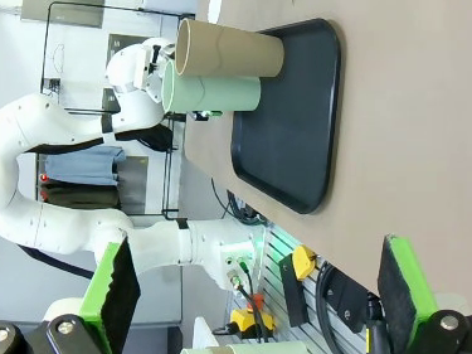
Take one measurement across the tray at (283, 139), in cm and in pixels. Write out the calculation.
Physical span ~ 26.4 cm
Edges: (277, 199), (294, 24)
Span in pixels = sqrt((294 - 277)**2 + (199 - 24)**2) = 176 px
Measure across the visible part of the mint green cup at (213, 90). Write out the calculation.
Physical span ~ 16.8 cm
Edges: (162, 85), (260, 95)
Span in pixels = sqrt((260 - 162)**2 + (95 - 85)**2) = 99 px
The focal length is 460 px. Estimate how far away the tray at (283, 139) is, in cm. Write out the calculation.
Distance from the camera = focal length * physical span / span in pixels = 460 * 26.4 / 176 = 69.0 cm
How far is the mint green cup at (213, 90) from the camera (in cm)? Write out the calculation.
Distance from the camera = focal length * physical span / span in pixels = 460 * 16.8 / 99 = 78.1 cm
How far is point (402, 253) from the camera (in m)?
0.122
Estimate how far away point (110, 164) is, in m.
4.225
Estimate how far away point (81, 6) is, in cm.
411.4
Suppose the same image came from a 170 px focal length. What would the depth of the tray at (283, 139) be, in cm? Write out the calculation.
Distance from the camera = focal length * physical span / span in pixels = 170 * 26.4 / 176 = 25.5 cm
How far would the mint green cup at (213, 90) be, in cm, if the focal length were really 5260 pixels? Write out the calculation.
Distance from the camera = focal length * physical span / span in pixels = 5260 * 16.8 / 99 = 892.6 cm
